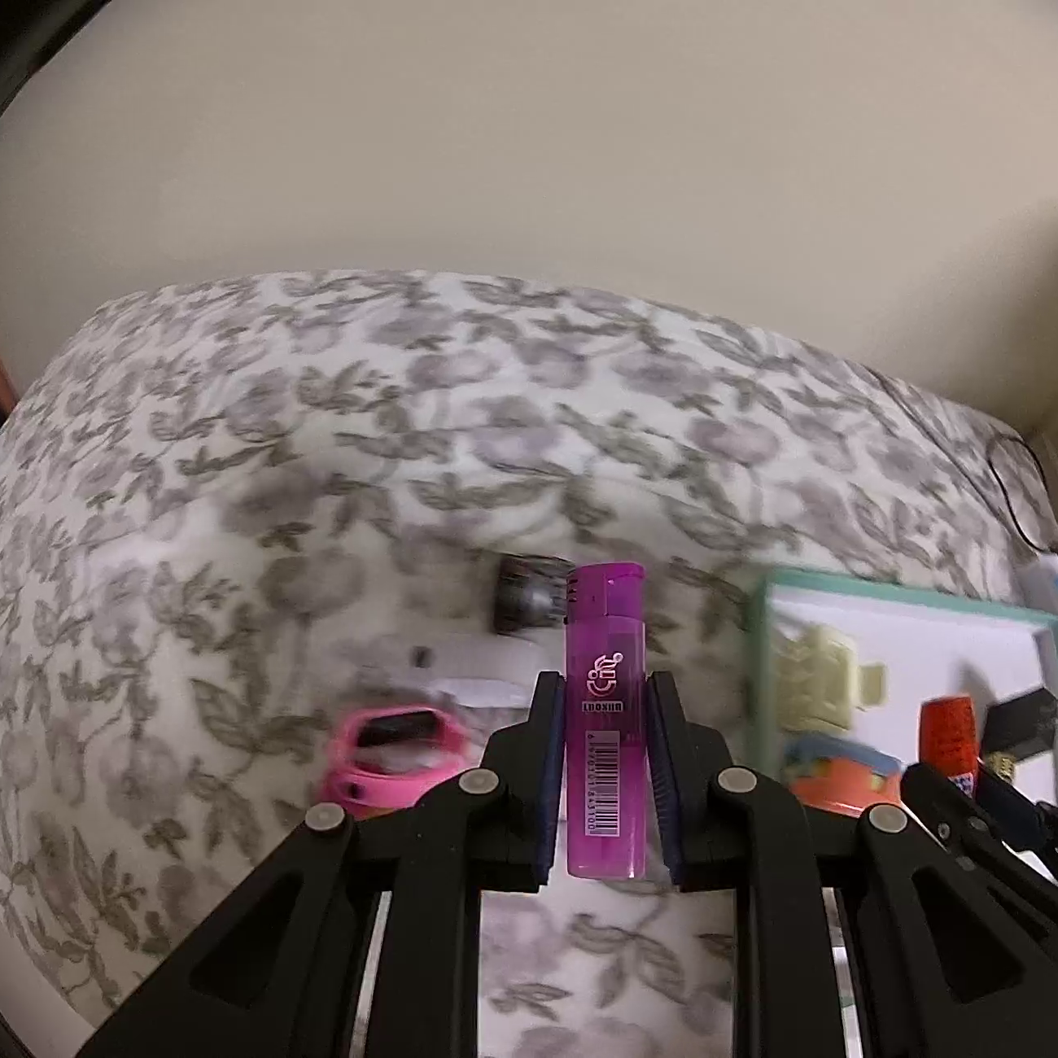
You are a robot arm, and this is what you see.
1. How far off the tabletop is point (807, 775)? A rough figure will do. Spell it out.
two centimetres
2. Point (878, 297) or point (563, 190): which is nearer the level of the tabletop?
point (878, 297)
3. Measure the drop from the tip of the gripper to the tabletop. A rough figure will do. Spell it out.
eleven centimetres
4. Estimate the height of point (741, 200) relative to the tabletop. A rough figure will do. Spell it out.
eleven centimetres
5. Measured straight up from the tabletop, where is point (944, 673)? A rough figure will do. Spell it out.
zero centimetres
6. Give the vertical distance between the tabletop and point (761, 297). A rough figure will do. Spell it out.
two centimetres
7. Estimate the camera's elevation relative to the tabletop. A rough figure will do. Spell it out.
twenty-four centimetres
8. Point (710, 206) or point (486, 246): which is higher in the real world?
point (710, 206)
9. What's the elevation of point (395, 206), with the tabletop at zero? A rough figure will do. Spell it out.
six centimetres
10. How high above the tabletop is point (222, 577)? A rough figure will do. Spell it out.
zero centimetres
